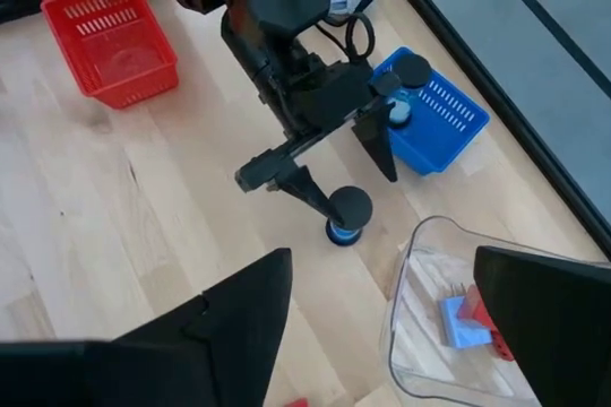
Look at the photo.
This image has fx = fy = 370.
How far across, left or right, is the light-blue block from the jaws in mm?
115 mm to the right
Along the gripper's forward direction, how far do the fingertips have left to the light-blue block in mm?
around 238 mm
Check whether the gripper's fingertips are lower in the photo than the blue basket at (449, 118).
yes
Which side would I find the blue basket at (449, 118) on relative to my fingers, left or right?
right
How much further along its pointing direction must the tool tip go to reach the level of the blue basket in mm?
around 430 mm
